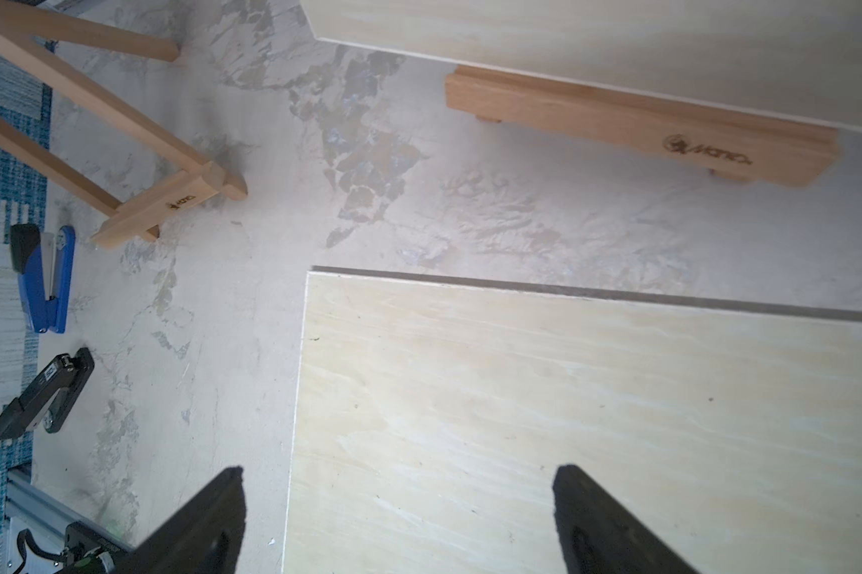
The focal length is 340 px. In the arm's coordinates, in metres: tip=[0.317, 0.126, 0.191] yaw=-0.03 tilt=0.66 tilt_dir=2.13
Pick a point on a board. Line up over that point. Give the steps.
Board: at (720, 413)
Spot straight below the gripper: (494, 387)
Gap right in the picture ≈ 0.132 m
Gap up in the picture ≈ -0.005 m
Picture right, in the arm's axes = (cos(yaw), sin(yaw)) = (cos(-0.03), sin(-0.03)) = (1.000, -0.030)
Picture up, in the arm's axes = (-sin(yaw), cos(yaw)) = (0.030, 1.000)
Move = gap right · picture right + gap up · picture up = 0.132 · (1.000, -0.030) + (-0.005) · (0.030, 1.000) = (0.132, -0.009) m
Target = tip + move = (0.317, 0.126) + (0.132, -0.009) = (0.449, 0.117) m
Distance to move = √(0.132² + (-0.009)²) = 0.132 m
Lined up already (within 0.02 m)? 0.132 ≥ 0.02, so no
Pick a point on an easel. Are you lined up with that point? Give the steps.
Easel: at (2, 23)
Spot straight below the gripper: (494, 387)
Gap right in the picture ≈ -0.301 m
Gap up in the picture ≈ 0.236 m
Picture right, in the arm's axes = (cos(yaw), sin(yaw)) = (cos(-0.03), sin(-0.03)) = (1.000, -0.030)
Picture up, in the arm's axes = (-sin(yaw), cos(yaw)) = (0.030, 1.000)
Move = gap right · picture right + gap up · picture up = -0.301 · (1.000, -0.030) + 0.236 · (0.030, 1.000) = (-0.294, 0.245) m
Target = tip + move = (0.317, 0.126) + (-0.294, 0.245) = (0.023, 0.371) m
Distance to move = √((-0.294)² + 0.245²) = 0.383 m
Lined up (within 0.02 m)? 0.383 ≥ 0.02, so no
